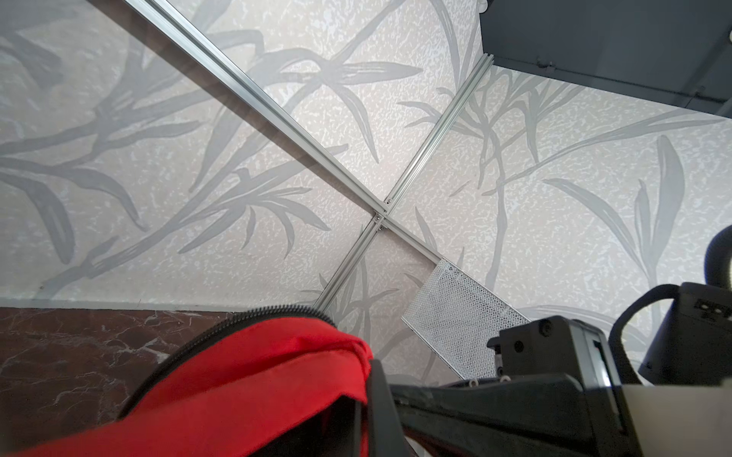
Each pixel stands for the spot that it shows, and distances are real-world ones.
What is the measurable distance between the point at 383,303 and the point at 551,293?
431 mm

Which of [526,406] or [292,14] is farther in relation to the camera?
[292,14]

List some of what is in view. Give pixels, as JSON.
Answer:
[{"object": "black zipper teeth", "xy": [254, 320]}]

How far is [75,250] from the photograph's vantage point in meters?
0.367

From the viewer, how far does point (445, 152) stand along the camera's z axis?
2.707ft

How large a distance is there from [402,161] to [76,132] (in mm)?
688

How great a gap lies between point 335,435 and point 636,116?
2.970 ft

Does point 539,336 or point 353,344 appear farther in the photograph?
point 539,336

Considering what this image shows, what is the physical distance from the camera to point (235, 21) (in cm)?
36.5

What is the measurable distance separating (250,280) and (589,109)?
950 mm

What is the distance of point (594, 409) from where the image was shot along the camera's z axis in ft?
0.328

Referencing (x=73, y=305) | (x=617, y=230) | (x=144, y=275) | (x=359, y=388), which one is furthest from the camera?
(x=617, y=230)

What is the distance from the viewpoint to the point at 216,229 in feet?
1.649

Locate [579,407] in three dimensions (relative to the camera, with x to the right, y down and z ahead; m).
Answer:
(0.083, 0.065, 0.099)

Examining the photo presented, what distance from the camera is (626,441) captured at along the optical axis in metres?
0.098

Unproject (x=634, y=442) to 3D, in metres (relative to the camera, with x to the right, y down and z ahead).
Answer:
(0.104, 0.077, 0.099)

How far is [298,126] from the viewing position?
46.6 centimetres

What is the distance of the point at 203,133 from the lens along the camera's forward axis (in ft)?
1.337
